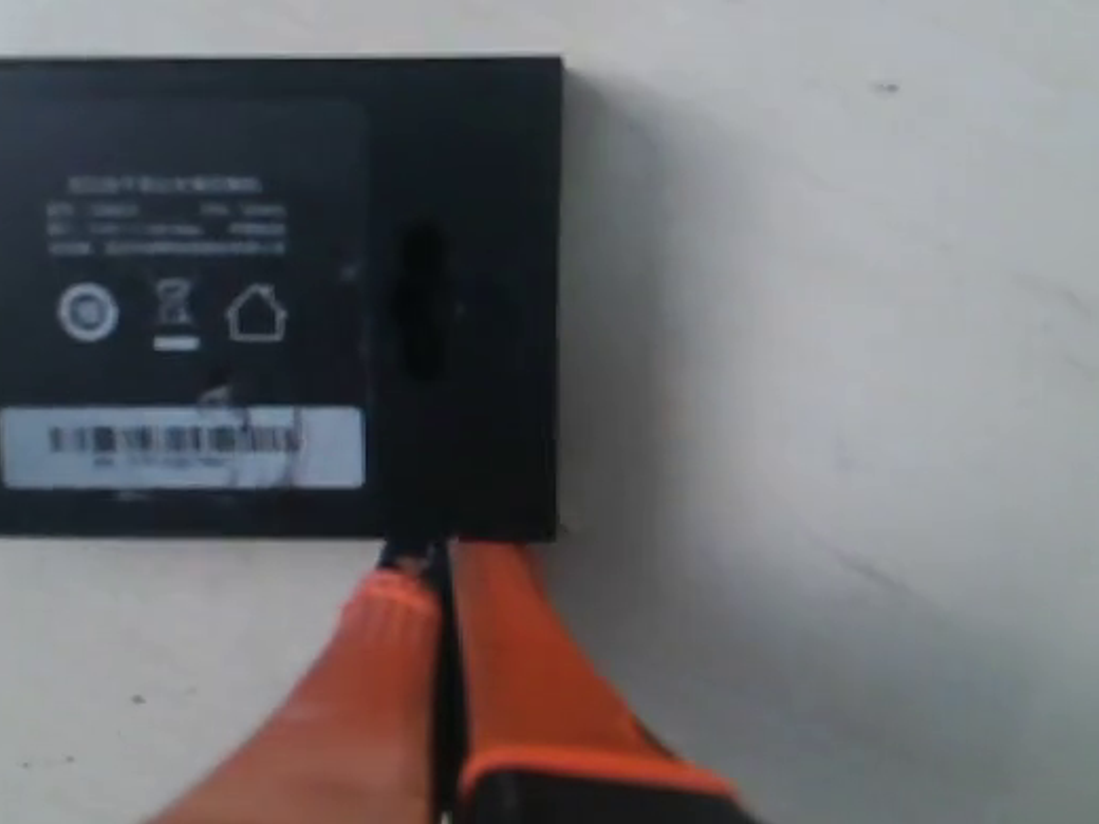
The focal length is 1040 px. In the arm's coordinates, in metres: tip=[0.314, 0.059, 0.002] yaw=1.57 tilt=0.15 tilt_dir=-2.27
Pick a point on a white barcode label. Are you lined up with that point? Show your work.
White barcode label: at (180, 451)
Going straight down, the gripper lands at: (464, 538)
Offset right in the picture ≈ -0.030 m
Offset up in the picture ≈ 0.019 m
Picture right, in the arm's axes = (cos(yaw), sin(yaw)) = (cos(1.57), sin(1.57)) = (0.001, 1.000)
Picture up, in the arm's axes = (-sin(yaw), cos(yaw)) = (-1.000, 0.001)
Move = offset right × picture right + offset up × picture up = -0.030 × (0.001, 1.000) + 0.019 × (-1.000, 0.001) = (-0.019, -0.030) m
Target = tip + move = (0.314, 0.059) + (-0.019, -0.030) = (0.295, 0.029) m
Length of the move = √((-0.019)² + (-0.030)²) = 0.036 m
Lined up (within 0.02 m)? 0.036 ≥ 0.02, so no
